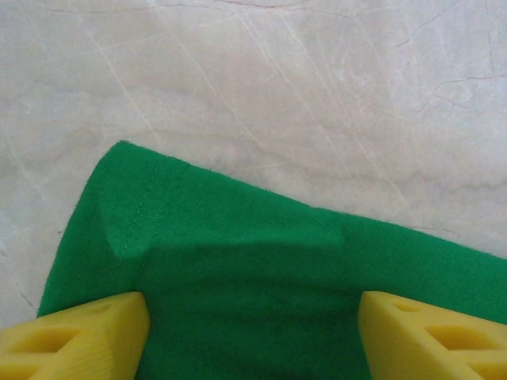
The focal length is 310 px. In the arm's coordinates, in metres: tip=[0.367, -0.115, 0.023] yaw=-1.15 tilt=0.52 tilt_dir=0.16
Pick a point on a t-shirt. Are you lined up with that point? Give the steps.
T-shirt: pixel (238, 253)
Spot straight below the gripper: (251, 307)
Error right in the picture ≈ -0.004 m
Error up in the picture ≈ 0.017 m
Picture right, in the arm's axes = (cos(yaw), sin(yaw)) = (cos(-1.15), sin(-1.15)) = (0.408, -0.913)
Picture up, in the arm's axes = (-sin(yaw), cos(yaw)) = (0.913, 0.408)
Move = error right × picture right + error up × picture up = -0.004 × (0.408, -0.913) + 0.017 × (0.913, 0.408) = (0.014, 0.011) m
Target = tip + move = (0.367, -0.115) + (0.014, 0.011) = (0.381, -0.104) m
Distance to move = √(0.014² + 0.011²) = 0.018 m
Lined up (within 0.02 m)? 0.018 < 0.02, so yes
